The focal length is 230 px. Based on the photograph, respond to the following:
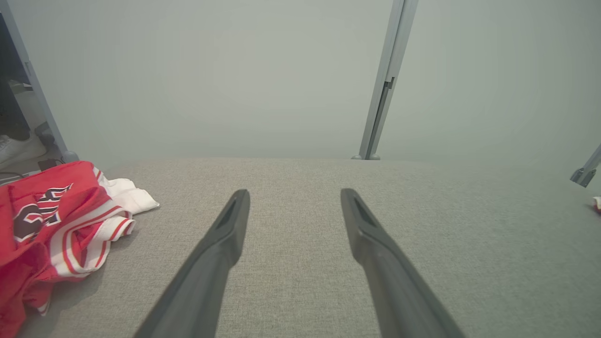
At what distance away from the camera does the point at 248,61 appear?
640 millimetres

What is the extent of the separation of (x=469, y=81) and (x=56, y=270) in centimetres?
100.4

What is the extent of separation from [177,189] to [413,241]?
0.355 meters

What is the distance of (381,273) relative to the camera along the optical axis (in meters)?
0.068

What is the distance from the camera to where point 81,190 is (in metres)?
0.235

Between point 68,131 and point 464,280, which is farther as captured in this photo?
point 68,131

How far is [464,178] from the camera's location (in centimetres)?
46.1

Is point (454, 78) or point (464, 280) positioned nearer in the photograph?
point (464, 280)

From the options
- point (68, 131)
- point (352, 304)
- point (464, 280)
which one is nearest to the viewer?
point (352, 304)

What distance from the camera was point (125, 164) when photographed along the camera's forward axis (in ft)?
1.521

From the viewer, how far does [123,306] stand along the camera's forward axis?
207mm

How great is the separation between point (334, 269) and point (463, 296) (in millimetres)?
137

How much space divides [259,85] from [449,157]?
0.735 metres

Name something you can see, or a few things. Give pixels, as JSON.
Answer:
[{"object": "white shoe", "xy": [14, 147]}]

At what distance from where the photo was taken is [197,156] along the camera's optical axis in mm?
780

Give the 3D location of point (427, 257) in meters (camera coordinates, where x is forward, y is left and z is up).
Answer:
(0.273, -0.152, -0.093)

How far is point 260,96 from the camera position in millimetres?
693

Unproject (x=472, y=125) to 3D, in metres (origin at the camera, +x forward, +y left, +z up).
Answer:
(0.800, -0.613, 0.194)
